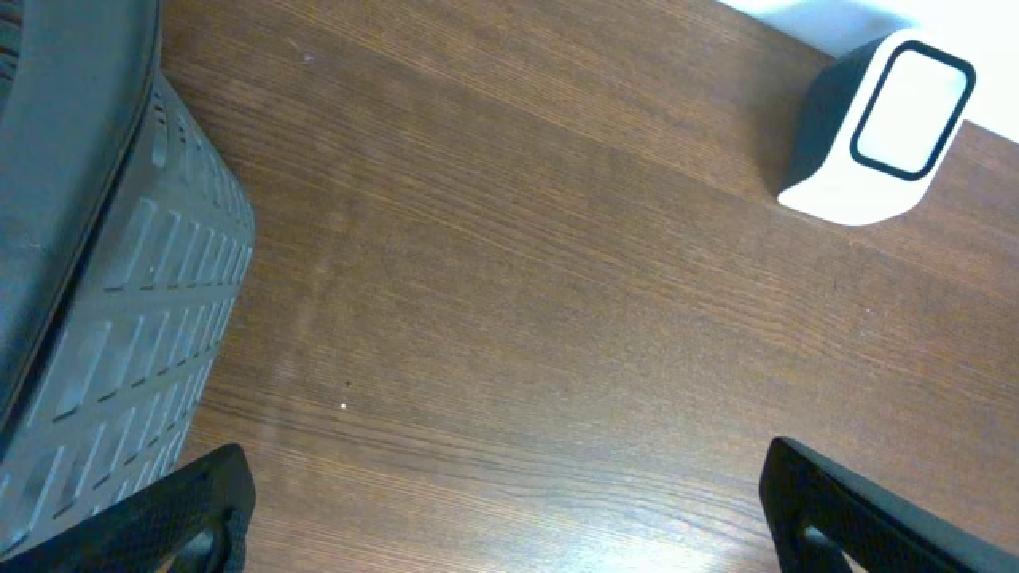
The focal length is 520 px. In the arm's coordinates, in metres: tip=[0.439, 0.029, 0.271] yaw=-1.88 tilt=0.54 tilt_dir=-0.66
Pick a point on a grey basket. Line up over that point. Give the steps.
Grey basket: at (97, 432)
Going straight down, the gripper lands at: (428, 351)
Gap right in the picture ~ -0.114 m
Gap up in the picture ~ -0.010 m
Picture right, in the arm's axes = (cos(yaw), sin(yaw)) = (cos(-1.88), sin(-1.88)) = (-0.304, -0.953)
Picture up, in the arm's axes = (-sin(yaw), cos(yaw)) = (0.953, -0.304)
Move = gap right * picture right + gap up * picture up = -0.114 * (-0.304, -0.953) + (-0.010) * (0.953, -0.304) = (0.025, 0.112) m
Target = tip + move = (0.439, 0.029) + (0.025, 0.112) = (0.464, 0.141) m
Length of the move = sqrt(0.025**2 + 0.112**2) = 0.115 m
Lined up already (within 0.02 m)? 0.115 >= 0.02, so no
